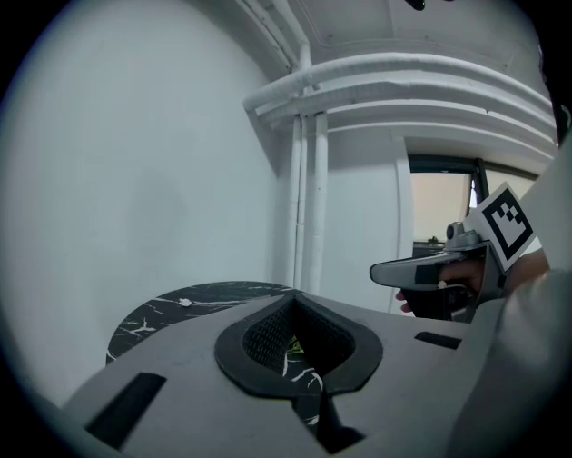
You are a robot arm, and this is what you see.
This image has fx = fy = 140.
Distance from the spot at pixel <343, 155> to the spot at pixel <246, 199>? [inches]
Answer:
Estimated: 33.0 inches.
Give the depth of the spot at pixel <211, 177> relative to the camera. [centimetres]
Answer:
That's 70.1 centimetres.
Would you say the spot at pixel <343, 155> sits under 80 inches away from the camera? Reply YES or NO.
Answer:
YES.
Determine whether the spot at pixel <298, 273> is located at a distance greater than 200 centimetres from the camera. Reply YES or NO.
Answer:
NO.
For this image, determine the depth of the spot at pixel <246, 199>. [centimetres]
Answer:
Depth: 94.3 centimetres.
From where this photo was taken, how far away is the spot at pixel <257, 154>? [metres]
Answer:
Its depth is about 1.004 metres.
